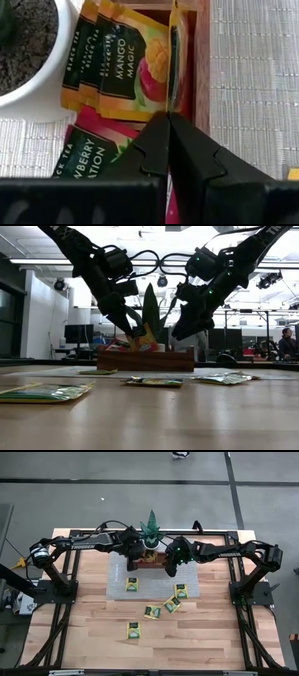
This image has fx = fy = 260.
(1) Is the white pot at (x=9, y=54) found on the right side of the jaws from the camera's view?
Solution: No
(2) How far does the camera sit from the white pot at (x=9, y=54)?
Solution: ~5.8 inches
